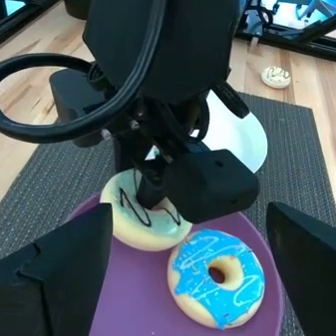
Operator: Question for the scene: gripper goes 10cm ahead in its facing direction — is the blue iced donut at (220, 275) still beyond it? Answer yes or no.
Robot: yes
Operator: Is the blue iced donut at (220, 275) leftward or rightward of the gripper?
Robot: right
